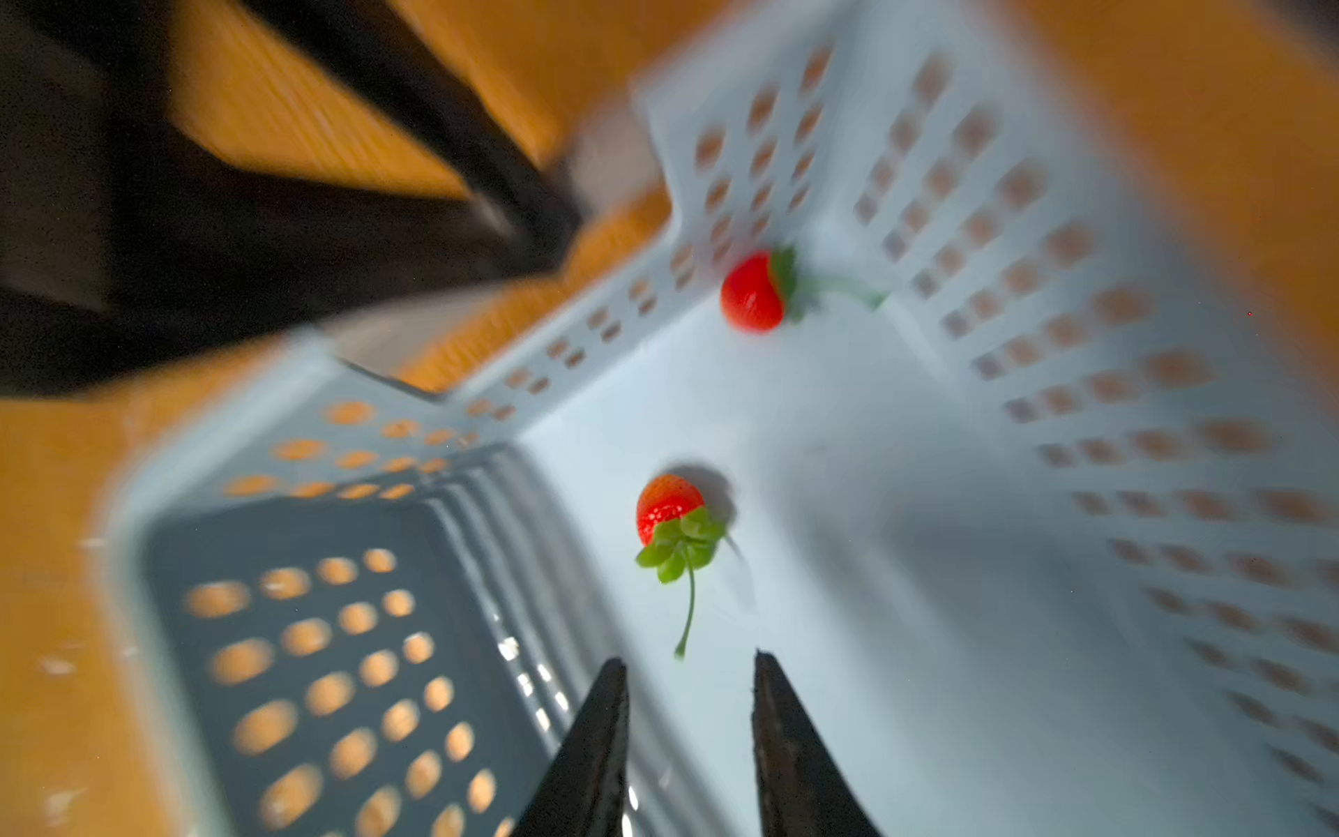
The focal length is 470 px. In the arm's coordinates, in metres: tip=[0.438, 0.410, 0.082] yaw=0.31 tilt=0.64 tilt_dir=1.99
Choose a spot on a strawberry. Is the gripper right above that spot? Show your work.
Strawberry: at (681, 533)
Where the gripper would land: (689, 609)
Offset right in the picture ≈ -0.003 m
Offset up in the picture ≈ 0.025 m
Picture right, in the arm's axes = (cos(yaw), sin(yaw)) = (cos(0.31), sin(0.31)) = (0.952, 0.305)
Picture up, in the arm's axes = (-sin(yaw), cos(yaw)) = (-0.305, 0.952)
Move = offset right · picture right + offset up · picture up = -0.003 · (0.952, 0.305) + 0.025 · (-0.305, 0.952) = (-0.010, 0.023) m
Target = tip + move = (0.438, 0.410) + (-0.010, 0.023) = (0.428, 0.433) m
Length of the move = √((-0.010)² + 0.023²) = 0.025 m
Lined up (within 0.02 m)? 0.025 ≥ 0.02, so no
